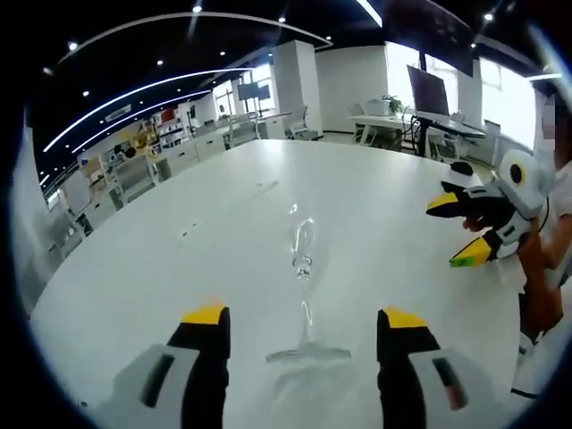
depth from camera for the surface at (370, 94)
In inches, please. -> Around 144 in.
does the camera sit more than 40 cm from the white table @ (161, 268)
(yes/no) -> no
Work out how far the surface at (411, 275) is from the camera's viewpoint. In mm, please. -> Estimated at 208 mm.
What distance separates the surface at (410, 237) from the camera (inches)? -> It's 10 in away.
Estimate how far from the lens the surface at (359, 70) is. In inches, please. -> The camera is 135 in from the surface at (359, 70).
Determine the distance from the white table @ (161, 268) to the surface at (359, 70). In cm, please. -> About 529 cm.
